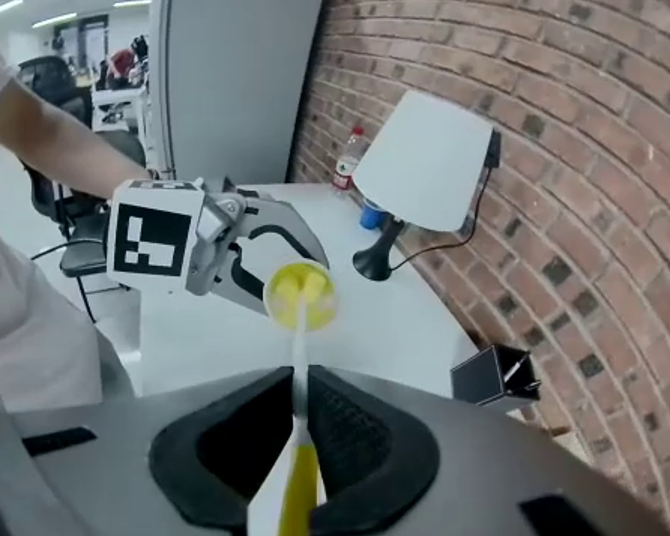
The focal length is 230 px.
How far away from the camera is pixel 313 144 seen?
86.9 centimetres

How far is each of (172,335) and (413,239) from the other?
0.567m

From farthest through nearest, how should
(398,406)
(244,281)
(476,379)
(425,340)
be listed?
(425,340)
(476,379)
(244,281)
(398,406)

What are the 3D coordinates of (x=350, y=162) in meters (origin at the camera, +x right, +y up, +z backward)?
(0.052, 0.309, -0.634)

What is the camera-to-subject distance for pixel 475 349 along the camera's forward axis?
45.5cm

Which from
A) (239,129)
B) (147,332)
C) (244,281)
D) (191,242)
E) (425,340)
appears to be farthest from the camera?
(239,129)

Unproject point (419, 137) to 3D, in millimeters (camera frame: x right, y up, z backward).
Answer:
(121, 177, -281)

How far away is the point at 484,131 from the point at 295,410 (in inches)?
14.96

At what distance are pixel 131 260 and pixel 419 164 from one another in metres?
0.344

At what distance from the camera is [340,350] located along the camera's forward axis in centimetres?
37.2

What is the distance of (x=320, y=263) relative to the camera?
22.8 cm

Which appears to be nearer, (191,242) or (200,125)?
(191,242)

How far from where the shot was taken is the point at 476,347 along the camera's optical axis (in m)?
0.476

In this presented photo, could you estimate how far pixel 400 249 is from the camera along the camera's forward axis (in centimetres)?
62.1

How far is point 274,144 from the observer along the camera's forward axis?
844 mm

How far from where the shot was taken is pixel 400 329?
437mm

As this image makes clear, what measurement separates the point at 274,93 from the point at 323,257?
0.809 metres

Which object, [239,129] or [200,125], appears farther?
[239,129]

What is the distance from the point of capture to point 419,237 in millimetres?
561

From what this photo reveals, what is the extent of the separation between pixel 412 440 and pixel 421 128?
338 mm

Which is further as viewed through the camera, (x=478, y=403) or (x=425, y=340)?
(x=425, y=340)

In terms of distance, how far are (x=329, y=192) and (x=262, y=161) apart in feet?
1.244

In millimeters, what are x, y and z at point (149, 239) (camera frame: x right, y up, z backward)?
(-129, 19, -127)
